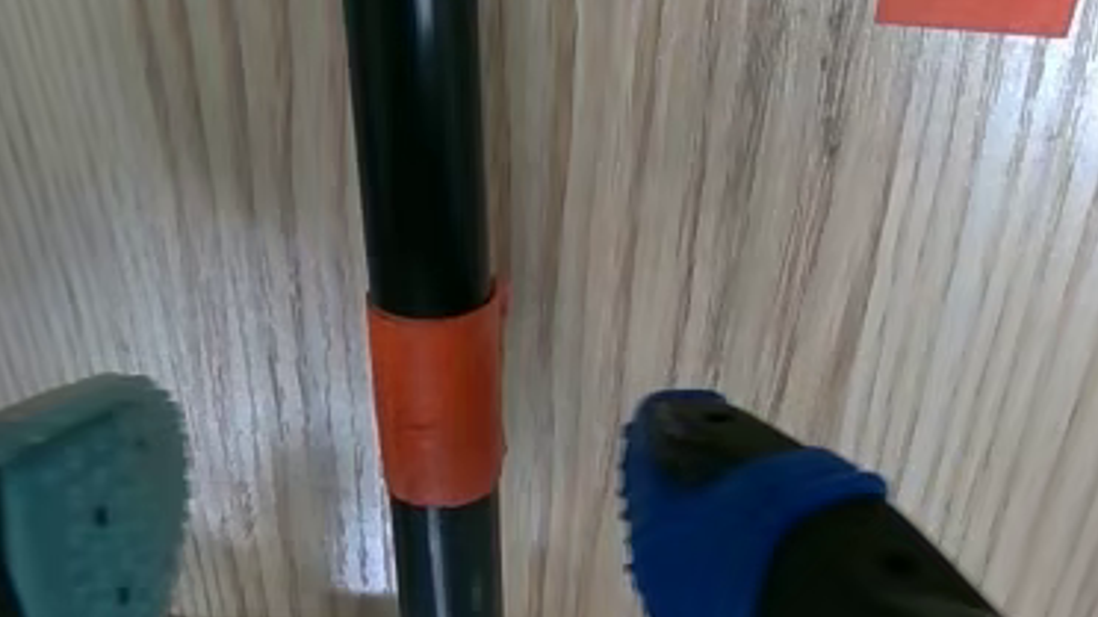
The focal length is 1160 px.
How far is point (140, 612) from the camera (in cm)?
12.7
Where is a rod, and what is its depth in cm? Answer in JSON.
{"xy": [405, 48], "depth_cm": 9.7}
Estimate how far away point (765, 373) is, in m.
0.143
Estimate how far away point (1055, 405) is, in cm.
14.5
